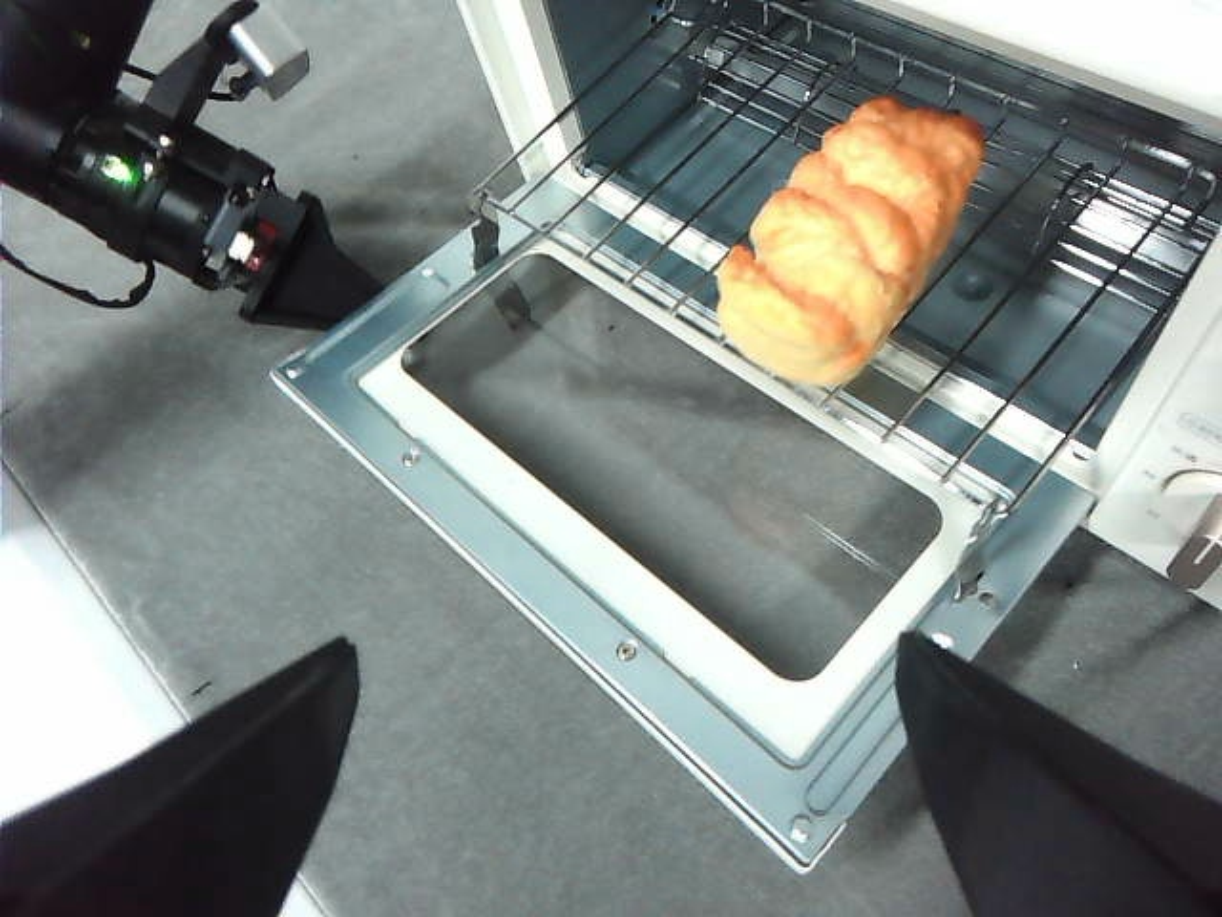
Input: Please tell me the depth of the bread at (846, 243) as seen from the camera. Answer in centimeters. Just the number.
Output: 26.9
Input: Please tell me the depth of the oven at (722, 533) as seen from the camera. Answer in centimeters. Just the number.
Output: 36.3
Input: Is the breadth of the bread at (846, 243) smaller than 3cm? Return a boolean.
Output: false
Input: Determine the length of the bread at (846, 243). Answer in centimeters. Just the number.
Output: 10.3
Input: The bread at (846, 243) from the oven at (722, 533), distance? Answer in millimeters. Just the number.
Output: 140
